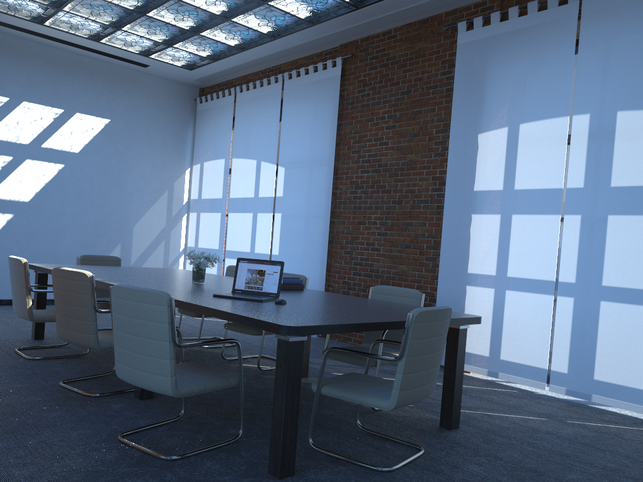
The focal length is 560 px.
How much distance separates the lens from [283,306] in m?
3.61

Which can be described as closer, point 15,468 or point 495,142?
point 15,468

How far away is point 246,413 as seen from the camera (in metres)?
3.92

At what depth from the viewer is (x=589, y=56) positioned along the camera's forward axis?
5.14 m

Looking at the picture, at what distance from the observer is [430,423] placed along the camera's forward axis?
13.1 feet

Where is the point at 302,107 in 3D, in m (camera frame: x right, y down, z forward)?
(-0.27, -1.92, 8.09)

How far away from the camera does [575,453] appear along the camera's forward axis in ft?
11.7

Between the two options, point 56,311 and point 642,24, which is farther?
point 642,24

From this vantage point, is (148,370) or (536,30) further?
(536,30)

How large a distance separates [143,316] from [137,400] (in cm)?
135

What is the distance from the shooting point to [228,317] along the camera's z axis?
10.2 feet

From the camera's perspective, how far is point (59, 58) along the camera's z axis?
8.78 meters

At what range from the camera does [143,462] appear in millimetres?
2924

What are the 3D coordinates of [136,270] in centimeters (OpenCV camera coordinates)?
(-203, 33, 614)

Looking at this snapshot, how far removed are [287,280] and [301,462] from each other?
2.12 meters

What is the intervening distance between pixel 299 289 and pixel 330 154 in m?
2.98

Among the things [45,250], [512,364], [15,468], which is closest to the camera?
[15,468]

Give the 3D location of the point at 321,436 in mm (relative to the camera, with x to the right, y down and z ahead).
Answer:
(0, 1257, 3541)

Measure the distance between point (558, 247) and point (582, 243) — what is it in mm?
727

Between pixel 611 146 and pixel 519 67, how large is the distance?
1280 millimetres

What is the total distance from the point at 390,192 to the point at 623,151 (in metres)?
2.68

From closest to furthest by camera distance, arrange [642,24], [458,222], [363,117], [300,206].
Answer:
1. [642,24]
2. [458,222]
3. [363,117]
4. [300,206]

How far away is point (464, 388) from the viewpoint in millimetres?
5170
